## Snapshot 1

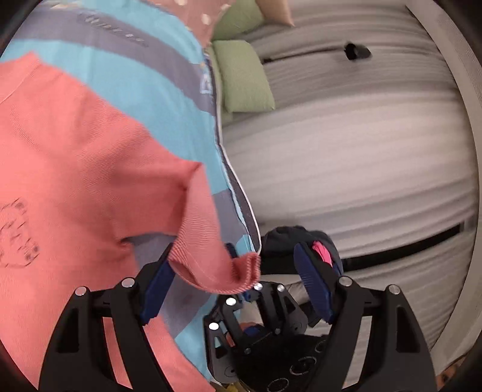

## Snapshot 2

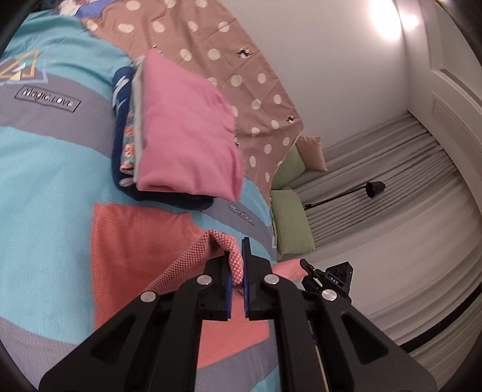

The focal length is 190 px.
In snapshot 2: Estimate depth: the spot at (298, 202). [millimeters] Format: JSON {"value_mm": 1482}
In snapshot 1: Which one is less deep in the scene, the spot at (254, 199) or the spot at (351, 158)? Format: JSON {"value": "spot at (351, 158)"}
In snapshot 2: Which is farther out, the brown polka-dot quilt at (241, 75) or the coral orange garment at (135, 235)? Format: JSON {"value": "brown polka-dot quilt"}
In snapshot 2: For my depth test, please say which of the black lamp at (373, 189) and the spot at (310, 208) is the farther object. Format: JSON {"value": "spot at (310, 208)"}
